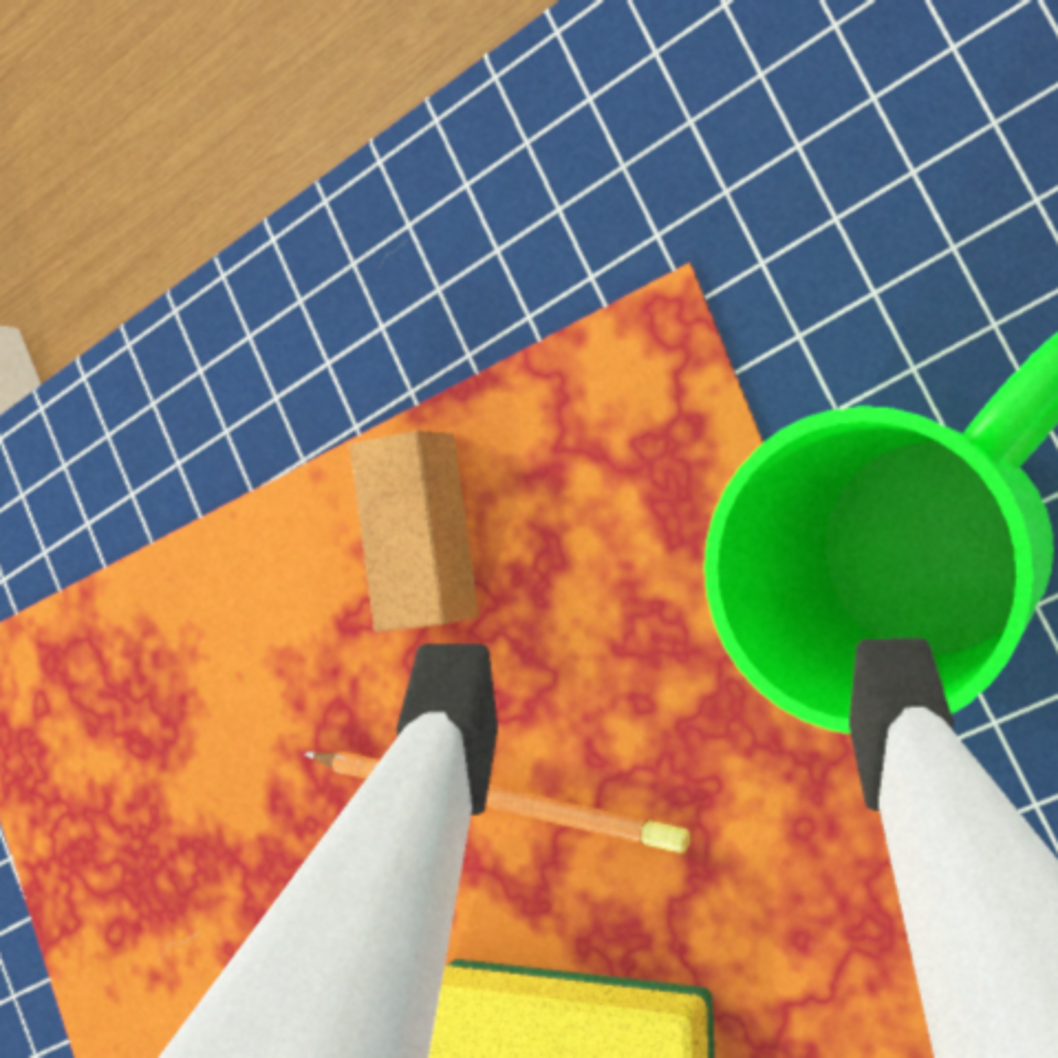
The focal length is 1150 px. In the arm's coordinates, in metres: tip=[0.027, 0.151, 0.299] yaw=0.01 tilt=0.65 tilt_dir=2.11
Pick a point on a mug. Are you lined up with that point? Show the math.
Mug: pixel (891, 538)
Spot straight below the gripper: (911, 577)
Offset right in the picture ≈ -0.006 m
Offset up in the picture ≈ 0.012 m
Picture right, in the arm's axes = (cos(yaw), sin(yaw)) = (cos(0.01), sin(0.01)) = (1.000, 0.010)
Picture up, in the arm's axes = (-sin(yaw), cos(yaw)) = (-0.010, 1.000)
Move = offset right · picture right + offset up · picture up = -0.006 · (1.000, 0.010) + 0.012 · (-0.010, 1.000) = (-0.006, 0.012) m
New position = tip + move = (0.027, 0.151) + (-0.006, 0.012) = (0.021, 0.163) m
Length of the move = √((-0.006)² + 0.012²) = 0.013 m
Lined up (within 0.02 m)? 0.013 < 0.02, so yes
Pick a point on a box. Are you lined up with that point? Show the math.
Box: pixel (413, 530)
Spot straight below the gripper: (911, 577)
Offset right in the picture ≈ -0.156 m
Offset up in the picture ≈ 0.015 m
Picture right, in the arm's axes = (cos(yaw), sin(yaw)) = (cos(0.01), sin(0.01)) = (1.000, 0.010)
Picture up, in the arm's axes = (-sin(yaw), cos(yaw)) = (-0.010, 1.000)
Move = offset right · picture right + offset up · picture up = -0.156 · (1.000, 0.010) + 0.015 · (-0.010, 1.000) = (-0.156, 0.013) m
New position = tip + move = (0.027, 0.151) + (-0.156, 0.013) = (-0.129, 0.164) m
Length of the move = √((-0.156)² + 0.013²) = 0.157 m
Lined up (within 0.02 m)? 0.157 ≥ 0.02, so no
